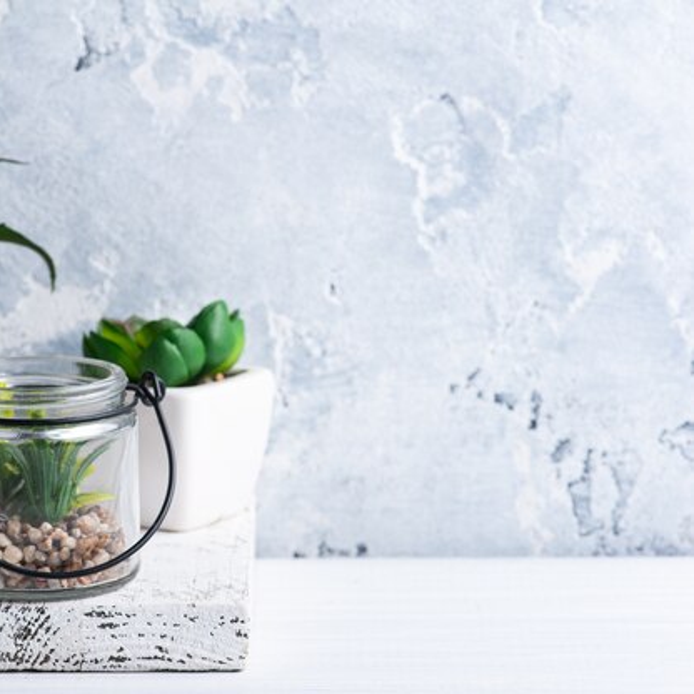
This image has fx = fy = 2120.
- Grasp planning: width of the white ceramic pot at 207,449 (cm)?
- ~7.6 centimetres.
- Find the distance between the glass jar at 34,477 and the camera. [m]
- ~0.779 metres.
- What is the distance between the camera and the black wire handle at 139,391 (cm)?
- ~81.0 centimetres.
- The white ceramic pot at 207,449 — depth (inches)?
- ~33.4 inches.
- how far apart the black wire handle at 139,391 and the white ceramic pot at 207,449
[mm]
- ~52 millimetres.
